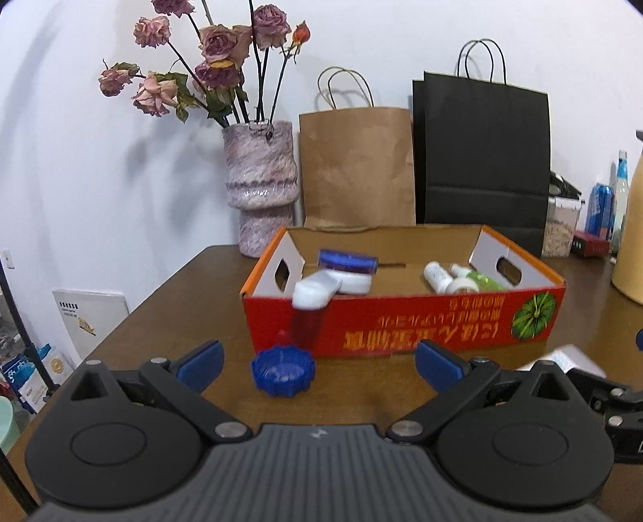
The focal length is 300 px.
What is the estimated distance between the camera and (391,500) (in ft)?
0.124

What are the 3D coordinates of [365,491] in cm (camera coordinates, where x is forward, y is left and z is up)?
(4.0, -0.8, -4.0)

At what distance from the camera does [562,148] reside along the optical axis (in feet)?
1.612

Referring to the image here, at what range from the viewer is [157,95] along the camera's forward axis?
34.4cm

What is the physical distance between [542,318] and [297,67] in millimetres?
579

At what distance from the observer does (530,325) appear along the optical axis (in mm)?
251

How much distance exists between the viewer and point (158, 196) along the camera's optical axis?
62.8cm

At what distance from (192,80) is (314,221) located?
0.372 m

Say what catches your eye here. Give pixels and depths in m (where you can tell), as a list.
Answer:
- brown paper bag (356, 168): 0.504 m
- black paper bag (485, 159): 0.433 m
- blue-lidded white jar (347, 266): 0.303 m
- green bottle (481, 278)
- red cardboard box (402, 321): 0.251 m
- blue scalloped cap (282, 371): 0.236 m

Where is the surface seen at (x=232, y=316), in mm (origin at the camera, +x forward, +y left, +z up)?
(354, 110, -68)

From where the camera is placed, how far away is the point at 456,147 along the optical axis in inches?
17.12

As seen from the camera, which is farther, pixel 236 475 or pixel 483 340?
pixel 483 340

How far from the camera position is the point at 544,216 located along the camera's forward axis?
0.443m

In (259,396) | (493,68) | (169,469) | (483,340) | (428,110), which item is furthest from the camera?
(493,68)

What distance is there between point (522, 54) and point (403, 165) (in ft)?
1.372

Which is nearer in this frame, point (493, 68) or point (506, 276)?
point (506, 276)

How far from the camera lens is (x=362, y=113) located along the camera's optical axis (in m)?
0.480

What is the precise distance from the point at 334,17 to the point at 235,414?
26.02 inches
